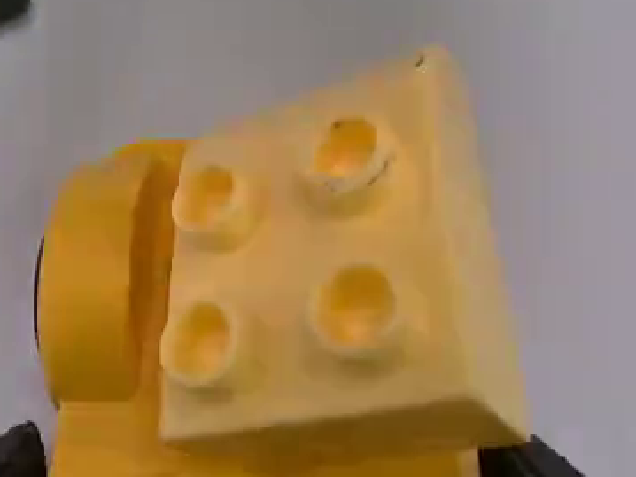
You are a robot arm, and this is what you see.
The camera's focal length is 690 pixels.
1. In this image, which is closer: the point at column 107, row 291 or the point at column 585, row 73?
The point at column 107, row 291.
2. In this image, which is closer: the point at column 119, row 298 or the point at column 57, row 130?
The point at column 119, row 298.
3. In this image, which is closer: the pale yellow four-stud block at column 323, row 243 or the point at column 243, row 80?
The pale yellow four-stud block at column 323, row 243.
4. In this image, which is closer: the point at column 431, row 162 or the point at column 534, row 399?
The point at column 431, row 162.
